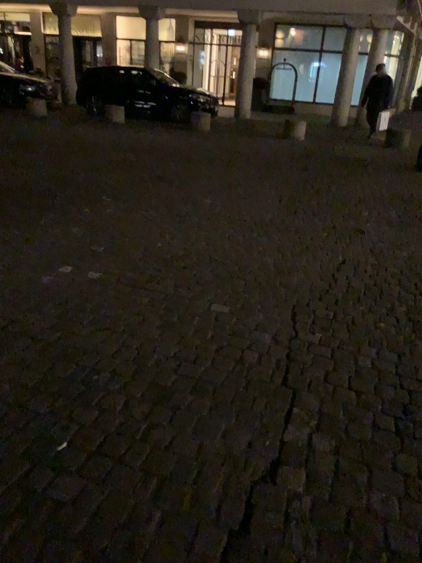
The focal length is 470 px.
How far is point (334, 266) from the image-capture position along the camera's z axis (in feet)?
11.2

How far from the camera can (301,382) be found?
2.06 m

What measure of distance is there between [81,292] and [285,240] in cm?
186

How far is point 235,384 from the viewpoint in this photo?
79.0 inches

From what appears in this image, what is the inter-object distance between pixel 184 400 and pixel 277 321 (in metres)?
0.86

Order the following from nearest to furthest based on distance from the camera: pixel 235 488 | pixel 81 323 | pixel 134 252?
pixel 235 488 → pixel 81 323 → pixel 134 252

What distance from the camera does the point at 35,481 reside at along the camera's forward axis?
1464 mm

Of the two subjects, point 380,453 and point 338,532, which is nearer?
point 338,532

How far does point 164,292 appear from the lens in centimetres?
279

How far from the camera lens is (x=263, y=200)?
4980 millimetres

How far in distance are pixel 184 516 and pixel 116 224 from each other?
113 inches

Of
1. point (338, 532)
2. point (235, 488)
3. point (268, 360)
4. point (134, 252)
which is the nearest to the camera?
point (338, 532)

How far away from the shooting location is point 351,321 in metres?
2.63

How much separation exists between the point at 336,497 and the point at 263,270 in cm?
188

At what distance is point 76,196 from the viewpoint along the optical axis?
4648 mm

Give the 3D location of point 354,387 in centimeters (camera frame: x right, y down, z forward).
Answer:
(63, 49, 206)

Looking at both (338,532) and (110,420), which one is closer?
(338,532)

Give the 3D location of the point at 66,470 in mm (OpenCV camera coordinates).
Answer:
(-466, 631, 1511)

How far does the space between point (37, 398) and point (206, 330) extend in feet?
2.97

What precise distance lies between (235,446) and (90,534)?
1.86 feet

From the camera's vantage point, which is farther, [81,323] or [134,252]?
[134,252]

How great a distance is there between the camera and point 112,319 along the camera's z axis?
2443 millimetres

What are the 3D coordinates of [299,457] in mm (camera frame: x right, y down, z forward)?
(312, 640, 1642)
